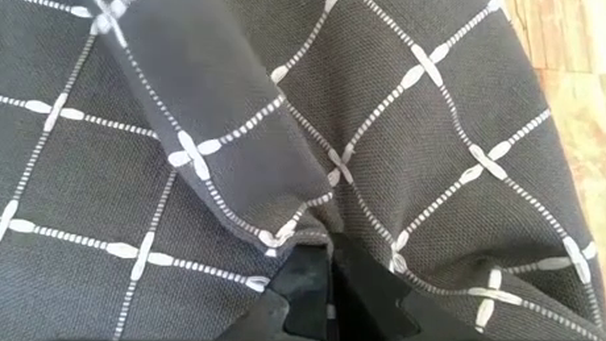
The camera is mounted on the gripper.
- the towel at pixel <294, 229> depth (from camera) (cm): 10
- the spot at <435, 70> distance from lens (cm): 12
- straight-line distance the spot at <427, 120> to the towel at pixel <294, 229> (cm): 5
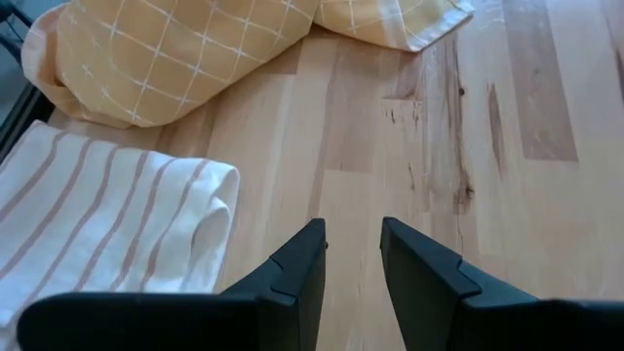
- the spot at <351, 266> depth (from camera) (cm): 25
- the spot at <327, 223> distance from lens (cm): 27
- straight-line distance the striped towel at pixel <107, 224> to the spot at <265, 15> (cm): 25
